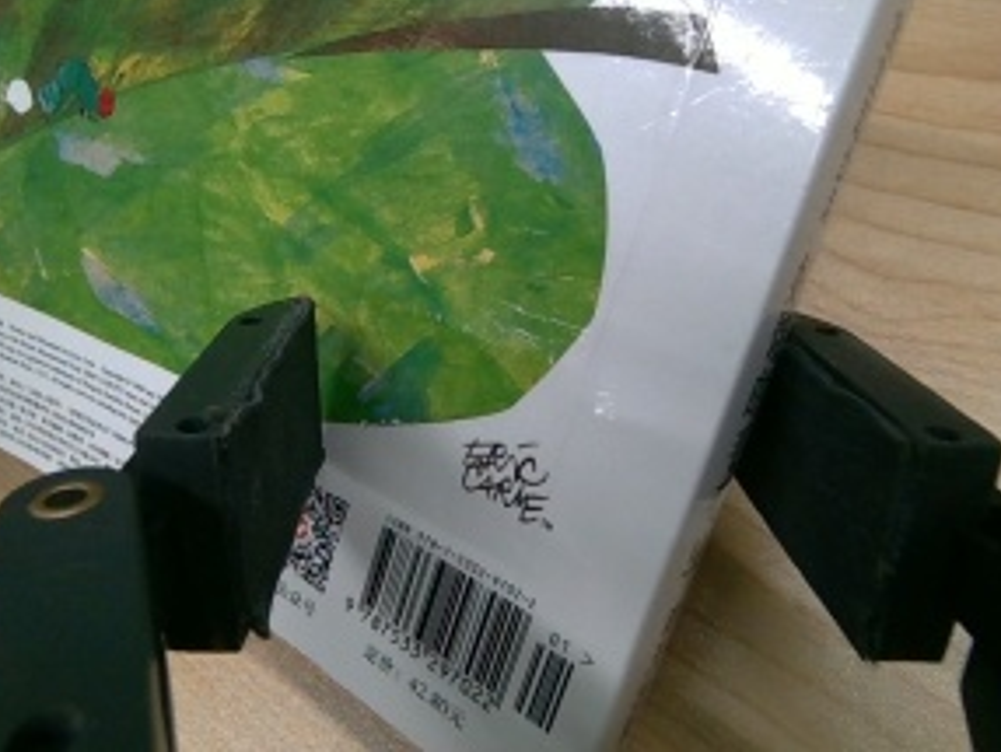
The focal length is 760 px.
What is the maximum extent of the barcode near (463,620)? Use a full sentence.
Measured along its longest side, the barcode near (463,620) is about 2.0 centimetres.
Let me know the depth of the book. Use a full sentence.
The camera depth at the book is 8.3 centimetres.
